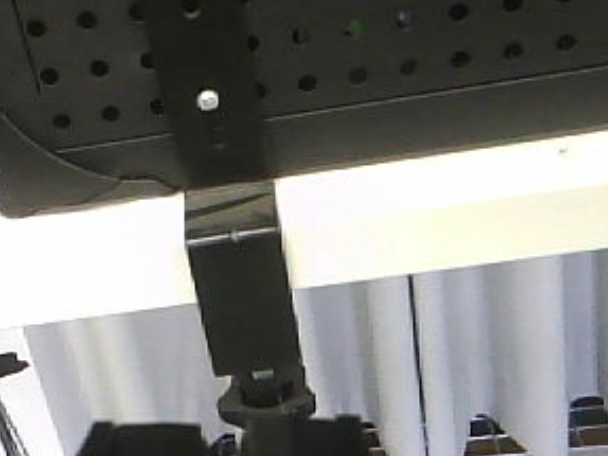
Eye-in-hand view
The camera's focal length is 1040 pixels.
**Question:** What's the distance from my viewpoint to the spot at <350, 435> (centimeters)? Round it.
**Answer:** 11 centimeters.

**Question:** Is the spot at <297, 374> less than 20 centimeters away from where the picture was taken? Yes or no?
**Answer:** No.

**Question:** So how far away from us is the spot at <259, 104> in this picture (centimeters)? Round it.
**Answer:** 34 centimeters.

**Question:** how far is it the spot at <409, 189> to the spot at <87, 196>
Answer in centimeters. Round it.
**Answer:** 11 centimeters.

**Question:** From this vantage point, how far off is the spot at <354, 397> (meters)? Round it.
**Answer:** 1.34 meters.

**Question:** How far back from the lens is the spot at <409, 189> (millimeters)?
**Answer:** 344 millimeters.

